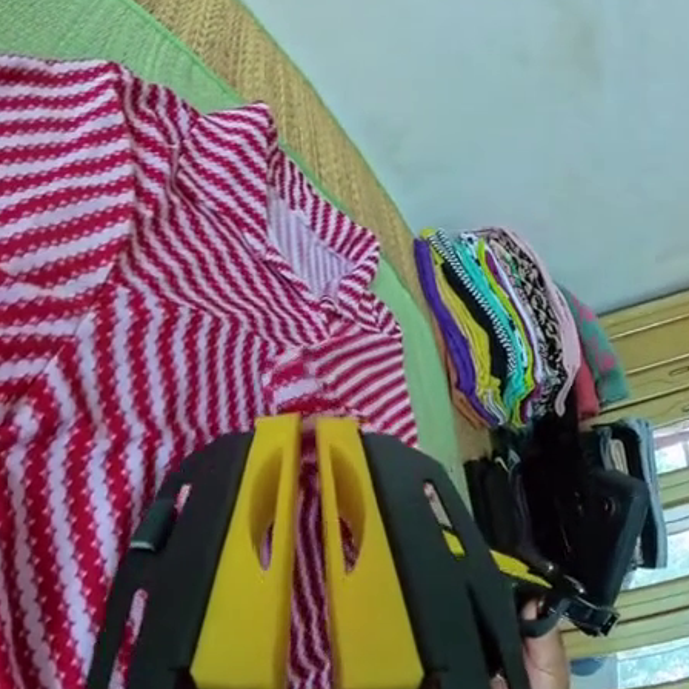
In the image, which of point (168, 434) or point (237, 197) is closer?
point (168, 434)

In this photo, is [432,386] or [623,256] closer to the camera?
[432,386]

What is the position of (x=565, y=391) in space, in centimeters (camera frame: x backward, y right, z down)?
(-84.6, 46.6, 8.2)

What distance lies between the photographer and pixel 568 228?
108.9 cm

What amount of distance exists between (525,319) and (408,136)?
0.411 meters

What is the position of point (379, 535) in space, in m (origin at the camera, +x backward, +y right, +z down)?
(-0.080, 0.007, 0.038)

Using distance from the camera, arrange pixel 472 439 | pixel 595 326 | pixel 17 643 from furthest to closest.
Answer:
pixel 595 326
pixel 472 439
pixel 17 643

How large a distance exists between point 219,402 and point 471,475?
2.069 ft

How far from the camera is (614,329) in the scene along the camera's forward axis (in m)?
1.478

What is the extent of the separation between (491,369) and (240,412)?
64.8 cm

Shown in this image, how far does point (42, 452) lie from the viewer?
0.129m

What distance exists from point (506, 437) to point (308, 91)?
0.958 m

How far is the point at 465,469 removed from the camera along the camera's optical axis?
74.8 centimetres

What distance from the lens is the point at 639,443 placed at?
978 millimetres

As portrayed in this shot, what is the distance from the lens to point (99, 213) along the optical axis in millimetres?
192

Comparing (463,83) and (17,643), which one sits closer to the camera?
(17,643)

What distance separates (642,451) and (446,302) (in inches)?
26.68

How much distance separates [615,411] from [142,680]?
1.614 m

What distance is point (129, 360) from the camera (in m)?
0.180

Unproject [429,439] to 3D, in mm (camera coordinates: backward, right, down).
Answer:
(-591, 121, 130)

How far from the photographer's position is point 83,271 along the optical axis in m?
0.175

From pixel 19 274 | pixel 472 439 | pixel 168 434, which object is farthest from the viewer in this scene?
pixel 472 439

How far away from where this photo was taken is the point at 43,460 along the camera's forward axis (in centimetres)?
12.9
